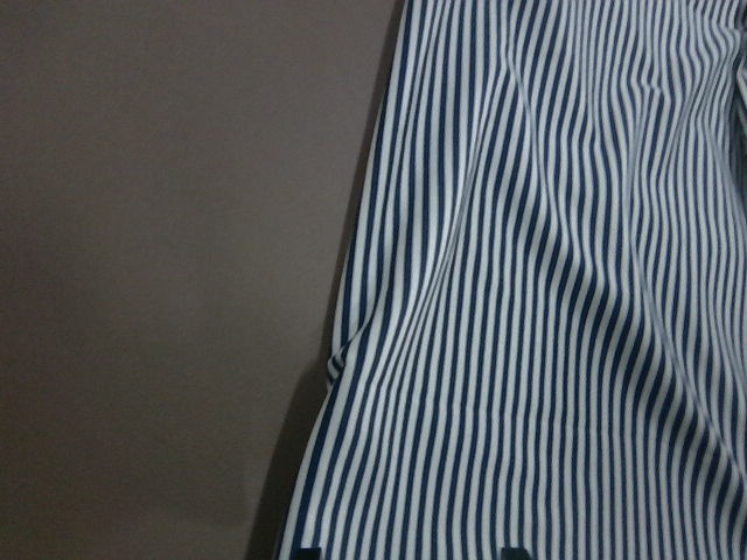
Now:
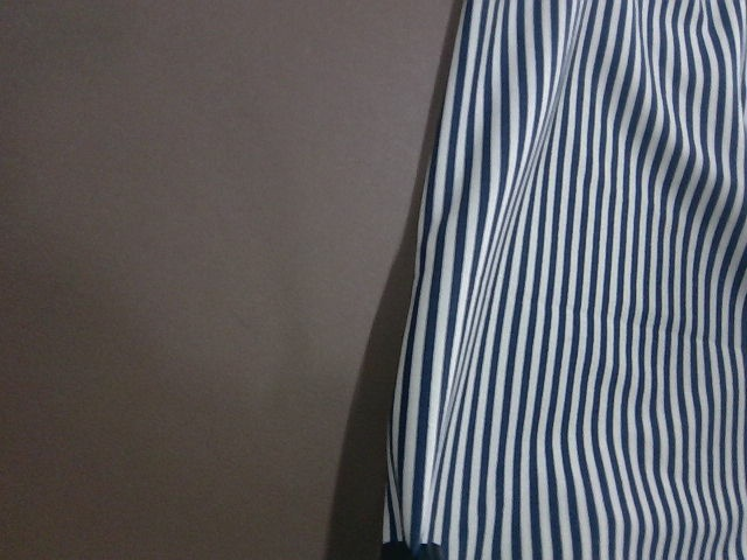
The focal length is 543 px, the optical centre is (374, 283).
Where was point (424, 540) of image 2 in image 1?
out of view
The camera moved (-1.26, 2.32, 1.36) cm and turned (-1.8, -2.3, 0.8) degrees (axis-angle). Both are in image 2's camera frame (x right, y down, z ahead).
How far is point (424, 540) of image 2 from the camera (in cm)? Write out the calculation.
Match in image 1: out of view, so can't triangulate
Depth by eye ~ 15.3 cm
